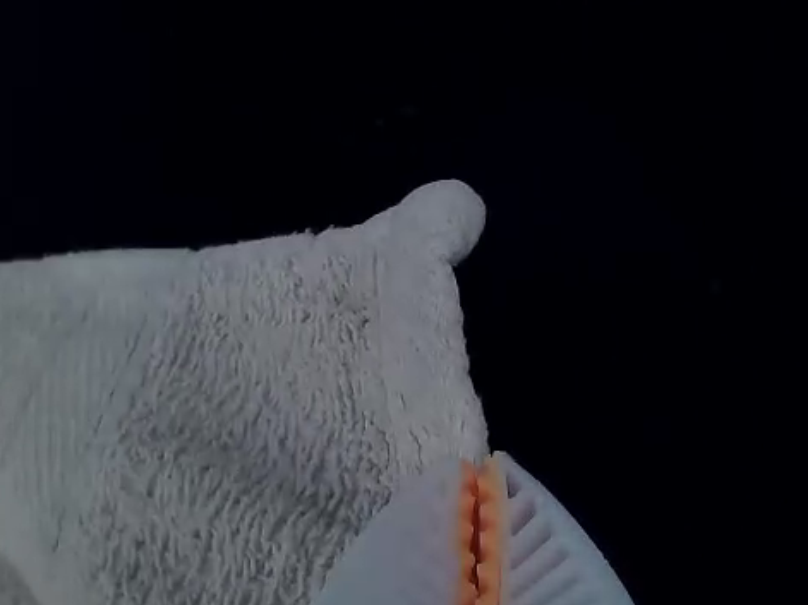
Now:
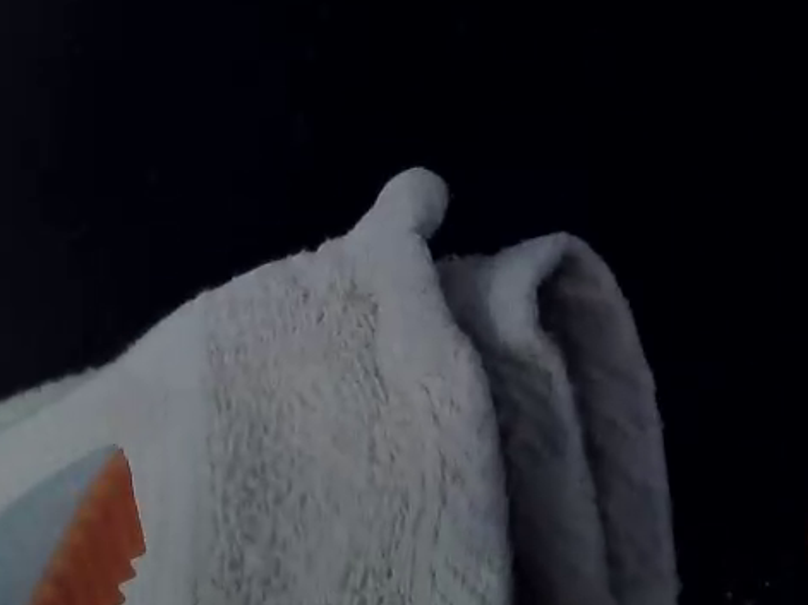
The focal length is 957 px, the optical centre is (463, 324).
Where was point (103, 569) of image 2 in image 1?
on the gripper
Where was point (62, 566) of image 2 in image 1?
on the gripper
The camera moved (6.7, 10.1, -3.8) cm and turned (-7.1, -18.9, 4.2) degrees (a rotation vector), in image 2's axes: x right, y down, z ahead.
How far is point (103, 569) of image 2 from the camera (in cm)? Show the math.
Match in image 1: it moves with the camera, so can't triangulate
Depth by eye ≈ 11.8 cm
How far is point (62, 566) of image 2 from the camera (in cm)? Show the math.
Match in image 1: it moves with the camera, so can't triangulate
Depth by eye ≈ 10.5 cm
